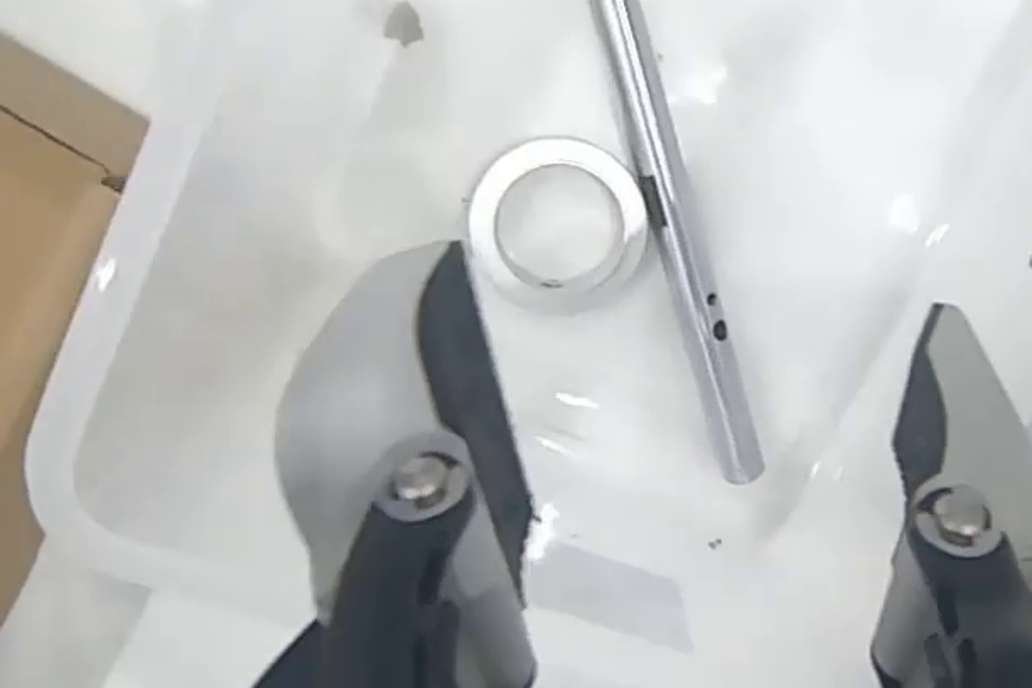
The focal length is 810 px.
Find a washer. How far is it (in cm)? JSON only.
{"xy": [543, 154], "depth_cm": 23.8}
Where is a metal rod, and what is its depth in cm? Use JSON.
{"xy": [619, 17], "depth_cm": 23.4}
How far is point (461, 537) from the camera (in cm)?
8.9
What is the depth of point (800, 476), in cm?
27.9
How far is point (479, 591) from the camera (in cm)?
9.3
